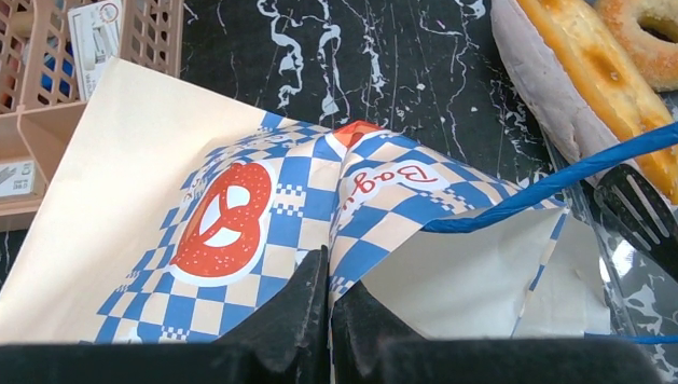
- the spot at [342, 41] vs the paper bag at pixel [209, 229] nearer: The paper bag at pixel [209, 229]
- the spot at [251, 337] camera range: 3 inches
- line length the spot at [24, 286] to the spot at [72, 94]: 9 inches
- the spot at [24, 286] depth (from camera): 9 inches
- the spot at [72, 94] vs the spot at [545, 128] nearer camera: The spot at [545, 128]
